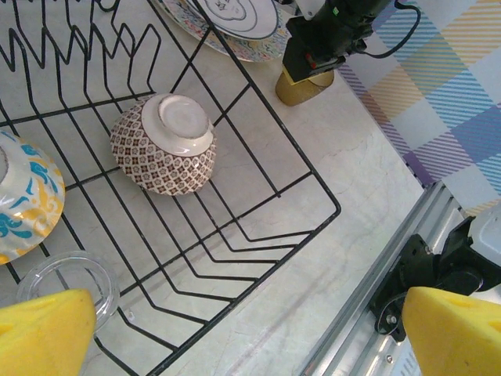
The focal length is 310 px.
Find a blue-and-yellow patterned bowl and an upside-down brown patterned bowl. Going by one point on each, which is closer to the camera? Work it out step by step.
Blue-and-yellow patterned bowl: at (23, 207), depth ≈ 22.2 cm
Upside-down brown patterned bowl: at (165, 144), depth ≈ 28.9 cm
Compare the depths: 22.2 < 28.9
Answer: blue-and-yellow patterned bowl
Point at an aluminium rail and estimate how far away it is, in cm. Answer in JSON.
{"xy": [374, 280], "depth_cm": 46.3}
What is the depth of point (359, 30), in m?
0.347
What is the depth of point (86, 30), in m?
0.387
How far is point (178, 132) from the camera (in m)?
0.289
